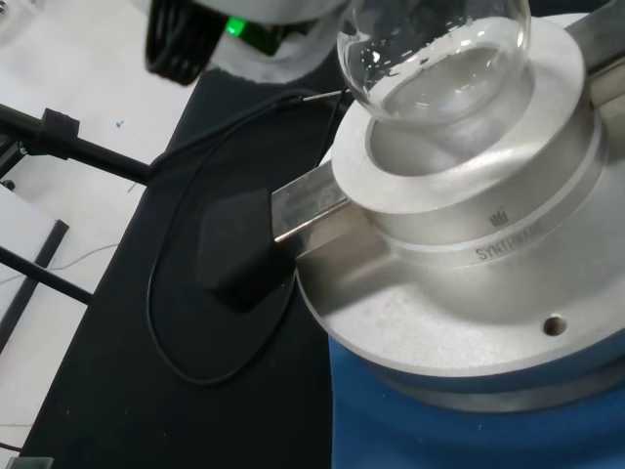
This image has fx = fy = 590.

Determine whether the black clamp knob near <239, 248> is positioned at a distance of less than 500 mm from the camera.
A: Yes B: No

A

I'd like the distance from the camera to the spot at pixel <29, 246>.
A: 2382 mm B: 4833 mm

A

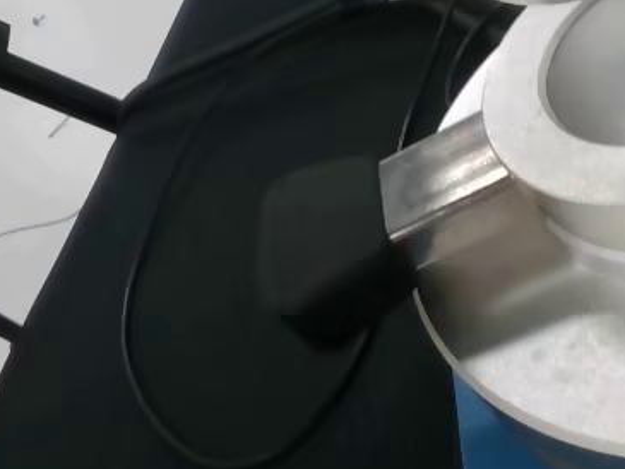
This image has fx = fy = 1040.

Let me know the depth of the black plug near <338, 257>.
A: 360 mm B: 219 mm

B

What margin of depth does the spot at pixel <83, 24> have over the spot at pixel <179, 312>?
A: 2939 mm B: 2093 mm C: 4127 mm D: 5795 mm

B

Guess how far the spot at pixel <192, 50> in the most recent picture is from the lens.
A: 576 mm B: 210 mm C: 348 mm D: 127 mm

A

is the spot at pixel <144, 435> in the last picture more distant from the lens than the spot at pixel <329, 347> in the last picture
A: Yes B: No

A

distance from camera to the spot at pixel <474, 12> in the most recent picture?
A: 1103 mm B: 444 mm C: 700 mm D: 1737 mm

B

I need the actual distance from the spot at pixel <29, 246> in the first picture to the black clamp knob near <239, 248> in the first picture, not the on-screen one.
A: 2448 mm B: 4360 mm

A

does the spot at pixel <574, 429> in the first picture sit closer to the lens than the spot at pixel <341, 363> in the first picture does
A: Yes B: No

A

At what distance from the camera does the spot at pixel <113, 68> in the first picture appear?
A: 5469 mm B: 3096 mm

B

